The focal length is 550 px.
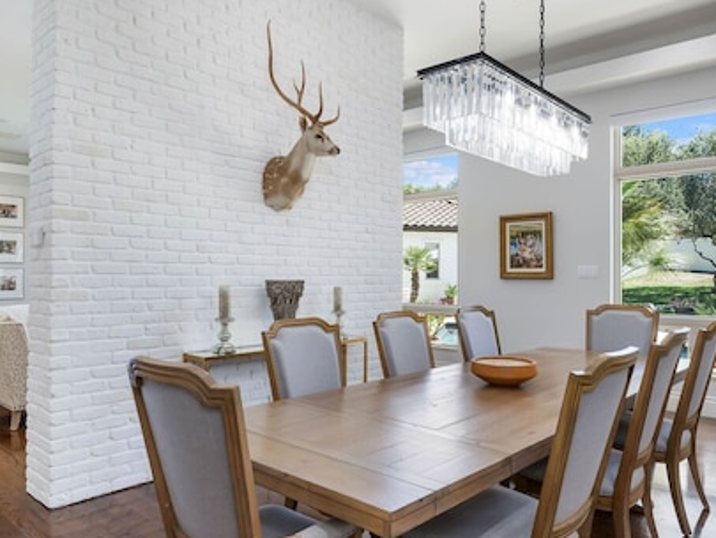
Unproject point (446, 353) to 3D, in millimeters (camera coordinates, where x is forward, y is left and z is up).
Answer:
(6453, -1037, -980)

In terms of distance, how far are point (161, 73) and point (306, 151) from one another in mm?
980

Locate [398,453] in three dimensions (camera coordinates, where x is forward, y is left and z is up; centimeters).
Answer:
(155, -11, -52)

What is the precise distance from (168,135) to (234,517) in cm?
261

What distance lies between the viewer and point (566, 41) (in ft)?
16.5

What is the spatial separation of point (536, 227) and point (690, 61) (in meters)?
1.91

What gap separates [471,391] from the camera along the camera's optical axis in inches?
93.0

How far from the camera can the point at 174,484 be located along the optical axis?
1.35 metres

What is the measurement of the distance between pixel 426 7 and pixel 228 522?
167 inches

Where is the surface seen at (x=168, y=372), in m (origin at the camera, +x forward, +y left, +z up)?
(1.21, 0.41, -0.22)

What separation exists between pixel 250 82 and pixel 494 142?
6.01 feet

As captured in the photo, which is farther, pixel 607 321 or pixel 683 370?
pixel 607 321

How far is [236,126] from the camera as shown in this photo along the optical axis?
3.65m

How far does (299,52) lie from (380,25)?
100cm

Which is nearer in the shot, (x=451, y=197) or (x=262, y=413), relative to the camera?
(x=262, y=413)

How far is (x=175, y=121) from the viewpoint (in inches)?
131

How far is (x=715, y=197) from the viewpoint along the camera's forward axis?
4.65 metres

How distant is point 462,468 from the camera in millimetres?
1431

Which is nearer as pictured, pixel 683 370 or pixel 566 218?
pixel 683 370

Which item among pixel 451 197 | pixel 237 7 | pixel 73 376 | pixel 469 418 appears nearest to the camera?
pixel 469 418

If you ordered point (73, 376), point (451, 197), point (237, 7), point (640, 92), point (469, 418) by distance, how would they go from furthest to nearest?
point (451, 197), point (640, 92), point (237, 7), point (73, 376), point (469, 418)

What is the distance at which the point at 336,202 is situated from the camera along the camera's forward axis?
4304 millimetres

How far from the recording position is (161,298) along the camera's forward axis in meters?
3.27
